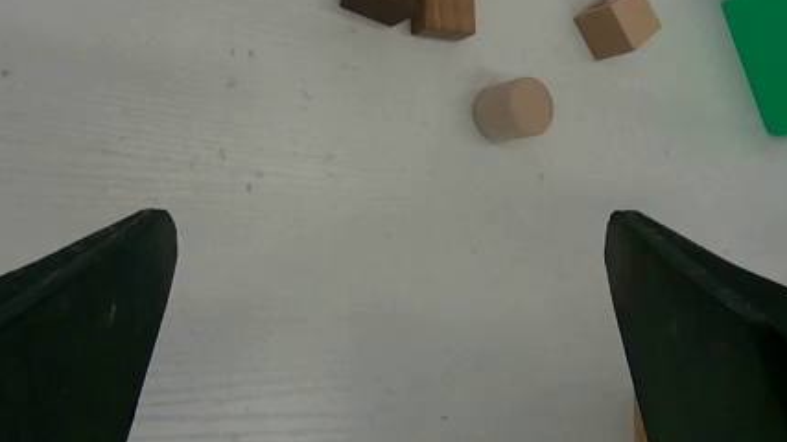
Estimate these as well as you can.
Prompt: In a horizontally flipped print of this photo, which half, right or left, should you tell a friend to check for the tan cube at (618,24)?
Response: left

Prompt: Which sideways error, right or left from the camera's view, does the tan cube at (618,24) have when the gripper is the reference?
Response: right

